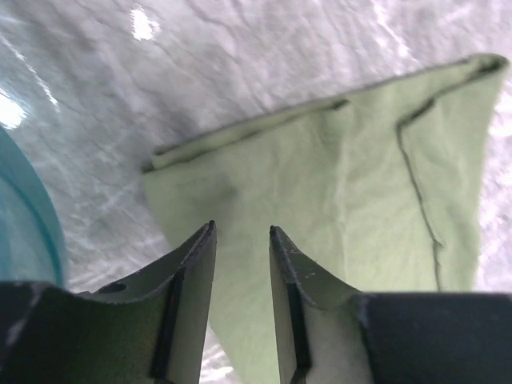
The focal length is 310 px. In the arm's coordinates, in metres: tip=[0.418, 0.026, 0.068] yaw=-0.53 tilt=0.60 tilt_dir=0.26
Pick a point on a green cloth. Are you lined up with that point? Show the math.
Green cloth: pixel (366, 175)
Spot straight below the gripper: (207, 185)
Error right in the picture ~ 0.129 m
Error up in the picture ~ -0.015 m (as if seen from straight overhead; perspective puts the point's pixel above the landing spot)
Picture right, in the arm's axes = (cos(yaw), sin(yaw)) = (cos(-0.53), sin(-0.53)) = (0.863, -0.506)
Picture up, in the arm's axes = (-sin(yaw), cos(yaw)) = (0.506, 0.863)
Move = error right * picture right + error up * picture up = 0.129 * (0.863, -0.506) + (-0.015) * (0.506, 0.863) = (0.104, -0.078) m
New position = tip + move = (0.418, 0.026) + (0.104, -0.078) = (0.522, -0.052) m
Distance to move = sqrt(0.104**2 + (-0.078)**2) = 0.130 m
Lined up (within 0.02 m)? 0.130 >= 0.02, so no
